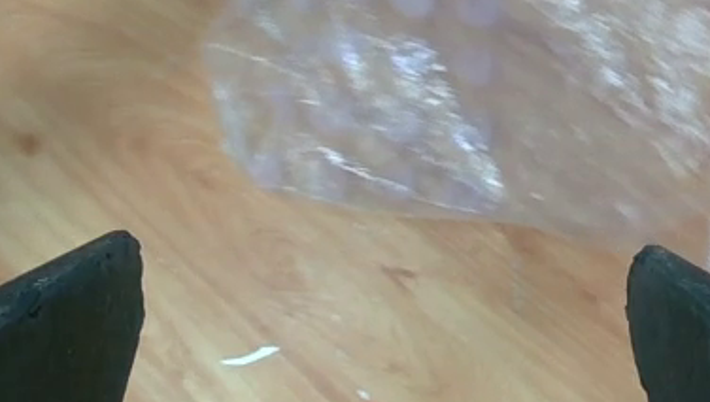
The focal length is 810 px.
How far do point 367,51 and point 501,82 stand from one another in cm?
8.6

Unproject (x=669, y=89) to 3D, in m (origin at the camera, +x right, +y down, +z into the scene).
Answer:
(0.184, -0.065, 0.457)

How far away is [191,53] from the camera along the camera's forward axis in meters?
0.533

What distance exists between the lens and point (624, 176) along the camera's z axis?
0.455 metres

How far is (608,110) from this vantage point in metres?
0.464

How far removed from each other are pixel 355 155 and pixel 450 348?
128 millimetres

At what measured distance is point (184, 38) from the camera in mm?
536

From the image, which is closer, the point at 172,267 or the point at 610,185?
the point at 610,185

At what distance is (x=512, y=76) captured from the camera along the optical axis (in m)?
0.481

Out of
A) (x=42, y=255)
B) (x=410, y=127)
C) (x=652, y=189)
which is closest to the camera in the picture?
(x=652, y=189)

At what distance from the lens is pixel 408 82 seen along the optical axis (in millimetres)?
495

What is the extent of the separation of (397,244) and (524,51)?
0.139m

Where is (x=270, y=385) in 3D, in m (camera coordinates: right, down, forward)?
(-0.048, 0.107, 0.484)

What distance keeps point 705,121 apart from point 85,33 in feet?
1.318

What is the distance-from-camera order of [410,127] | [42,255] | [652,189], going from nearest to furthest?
[652,189] < [410,127] < [42,255]

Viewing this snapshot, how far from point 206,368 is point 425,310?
0.446 feet

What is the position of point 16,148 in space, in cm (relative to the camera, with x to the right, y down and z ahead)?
(-22.3, -3.6, 55.1)

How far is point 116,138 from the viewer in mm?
535

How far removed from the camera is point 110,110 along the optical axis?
1.770ft

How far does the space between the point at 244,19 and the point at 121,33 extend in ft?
0.282

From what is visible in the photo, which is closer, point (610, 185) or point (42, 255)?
point (610, 185)

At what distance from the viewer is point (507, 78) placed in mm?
482

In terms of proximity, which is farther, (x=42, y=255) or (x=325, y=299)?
(x=42, y=255)
